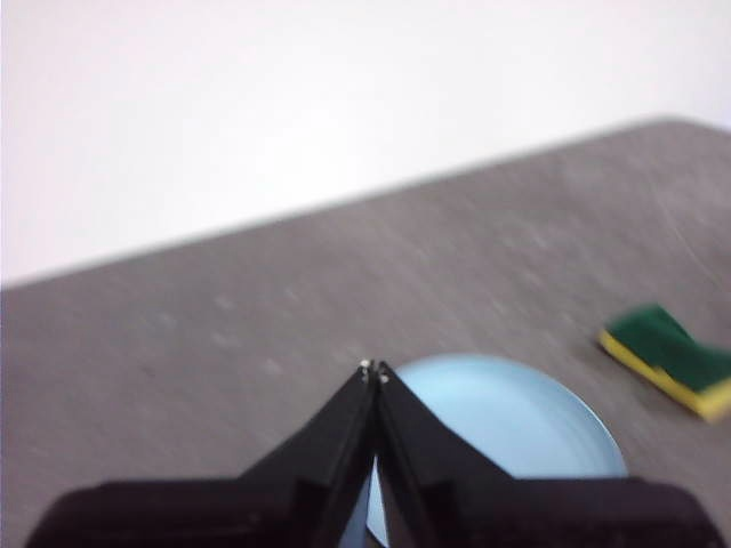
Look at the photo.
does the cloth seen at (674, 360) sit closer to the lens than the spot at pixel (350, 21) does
Yes

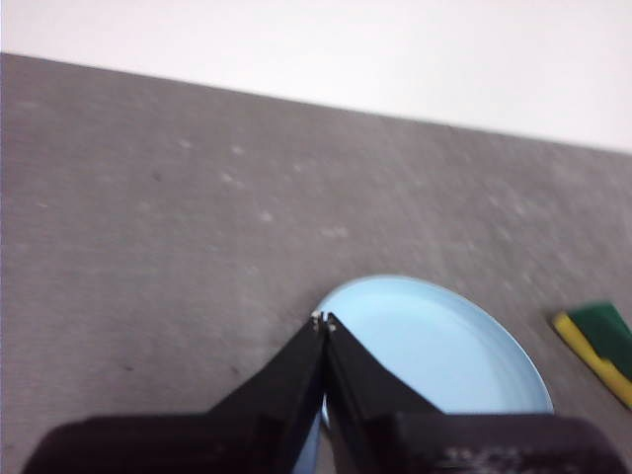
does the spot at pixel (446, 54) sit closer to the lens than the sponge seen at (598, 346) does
No

